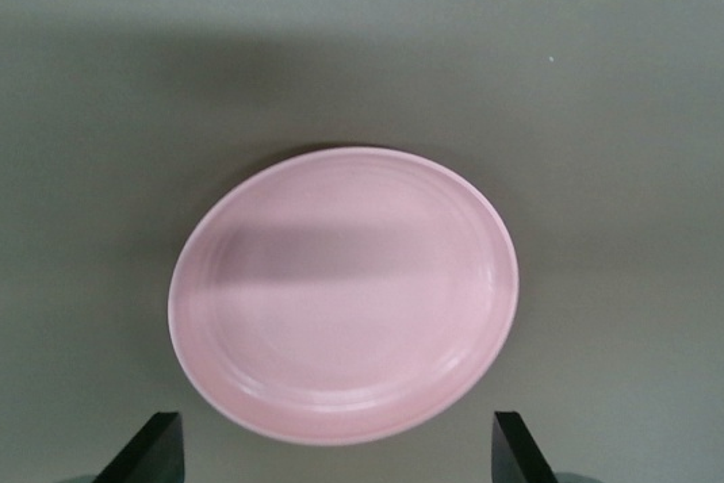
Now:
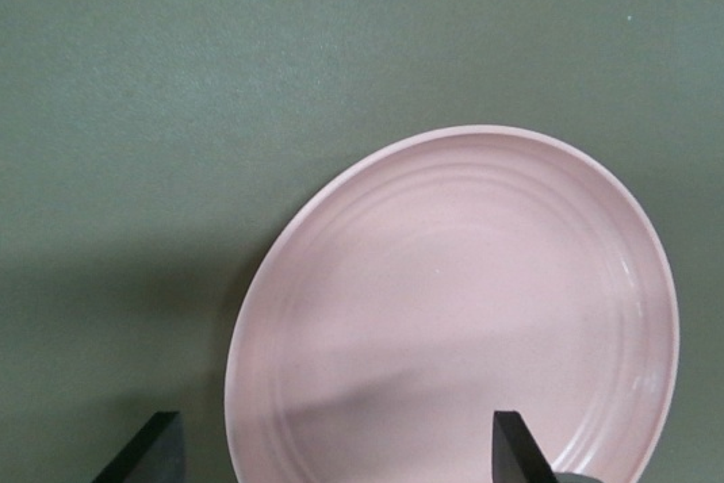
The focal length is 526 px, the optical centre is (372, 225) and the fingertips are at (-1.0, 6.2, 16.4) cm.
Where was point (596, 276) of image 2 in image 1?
[466, 272]
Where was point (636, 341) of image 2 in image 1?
[476, 325]
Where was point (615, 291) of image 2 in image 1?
[476, 287]
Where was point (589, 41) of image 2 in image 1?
[509, 75]
